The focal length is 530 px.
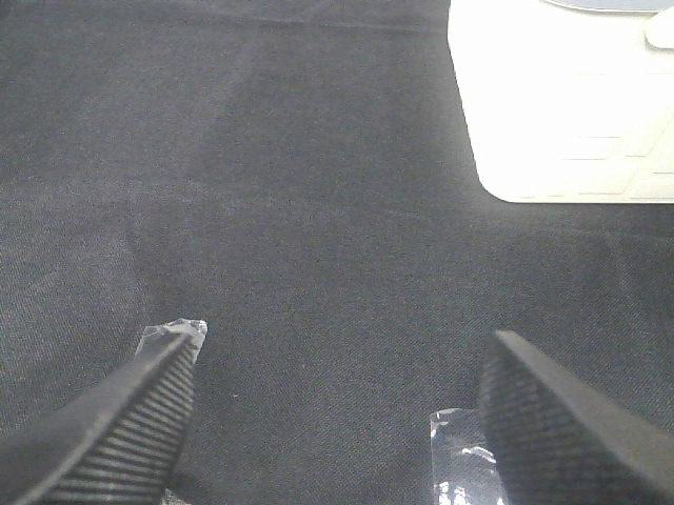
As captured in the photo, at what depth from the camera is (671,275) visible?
417 mm

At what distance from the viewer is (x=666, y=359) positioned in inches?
14.63

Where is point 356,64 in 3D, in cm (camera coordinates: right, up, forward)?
(2.2, 19.5, 60.7)

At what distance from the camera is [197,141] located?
0.522 meters

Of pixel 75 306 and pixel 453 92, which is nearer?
pixel 75 306

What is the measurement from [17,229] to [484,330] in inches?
15.38

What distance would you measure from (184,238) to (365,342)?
0.178 metres

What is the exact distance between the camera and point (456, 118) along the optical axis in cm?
54.3

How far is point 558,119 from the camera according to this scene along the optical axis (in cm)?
38.9

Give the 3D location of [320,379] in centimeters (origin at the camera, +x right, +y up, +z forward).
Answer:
(-1.1, -10.0, 36.4)

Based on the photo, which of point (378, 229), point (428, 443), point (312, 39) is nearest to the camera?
point (428, 443)

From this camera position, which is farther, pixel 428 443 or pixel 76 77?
pixel 76 77

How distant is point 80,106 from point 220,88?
145 millimetres

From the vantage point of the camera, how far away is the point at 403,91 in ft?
1.882

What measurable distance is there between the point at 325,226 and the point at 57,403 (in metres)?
0.234

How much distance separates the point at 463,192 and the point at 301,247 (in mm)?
157

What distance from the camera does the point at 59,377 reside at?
366mm

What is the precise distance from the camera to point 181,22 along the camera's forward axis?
666mm

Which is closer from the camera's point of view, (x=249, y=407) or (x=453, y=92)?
(x=249, y=407)

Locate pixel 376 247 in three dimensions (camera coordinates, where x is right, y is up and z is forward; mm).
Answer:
(33, -11, 436)

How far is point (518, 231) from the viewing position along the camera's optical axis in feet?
1.464

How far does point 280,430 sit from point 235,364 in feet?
0.189

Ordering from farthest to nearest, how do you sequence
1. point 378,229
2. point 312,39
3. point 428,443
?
point 312,39
point 378,229
point 428,443
